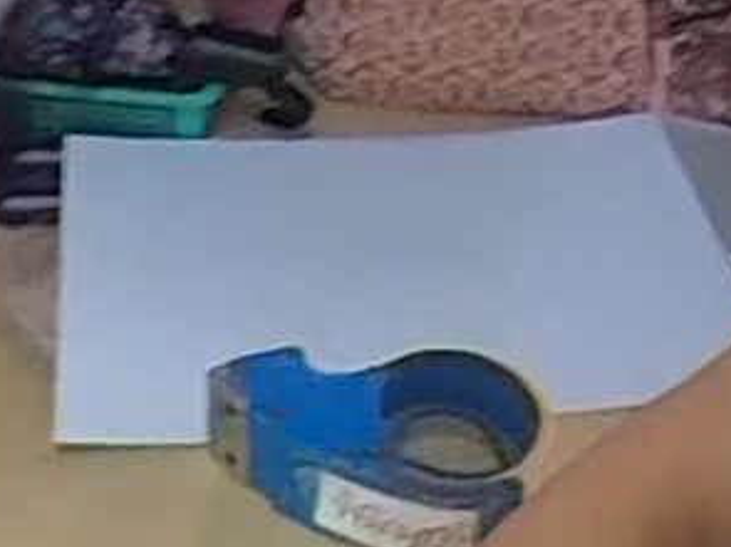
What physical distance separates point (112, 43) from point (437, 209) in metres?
0.244

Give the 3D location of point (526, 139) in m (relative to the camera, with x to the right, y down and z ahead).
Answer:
(0.112, -0.093, 1.057)

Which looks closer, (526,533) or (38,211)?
(526,533)

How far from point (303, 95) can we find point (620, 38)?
0.217 meters

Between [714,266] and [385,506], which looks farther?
[714,266]

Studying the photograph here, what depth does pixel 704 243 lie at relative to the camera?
105.7 cm

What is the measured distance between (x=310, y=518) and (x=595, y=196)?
0.392 m

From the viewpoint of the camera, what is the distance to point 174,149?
3.298 feet

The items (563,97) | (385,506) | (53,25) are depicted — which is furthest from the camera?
(563,97)

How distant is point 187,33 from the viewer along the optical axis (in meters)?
0.984

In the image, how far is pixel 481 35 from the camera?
1.024 m

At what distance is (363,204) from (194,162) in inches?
4.56

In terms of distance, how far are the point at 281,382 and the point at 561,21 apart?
377 mm

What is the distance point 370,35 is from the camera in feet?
3.403

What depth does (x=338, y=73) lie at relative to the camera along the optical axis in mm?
1061

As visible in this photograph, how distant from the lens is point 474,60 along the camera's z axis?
3.396 feet

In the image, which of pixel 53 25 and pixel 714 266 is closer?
pixel 53 25

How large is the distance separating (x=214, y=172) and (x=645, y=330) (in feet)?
1.025

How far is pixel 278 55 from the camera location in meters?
1.008

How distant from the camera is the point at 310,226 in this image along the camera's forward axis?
1.012 m

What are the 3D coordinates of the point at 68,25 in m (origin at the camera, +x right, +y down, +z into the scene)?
(-0.187, -0.156, 0.953)

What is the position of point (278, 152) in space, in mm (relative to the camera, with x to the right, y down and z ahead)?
(-58, -81, 1021)

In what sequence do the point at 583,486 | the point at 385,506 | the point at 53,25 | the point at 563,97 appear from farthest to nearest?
the point at 563,97
the point at 53,25
the point at 385,506
the point at 583,486
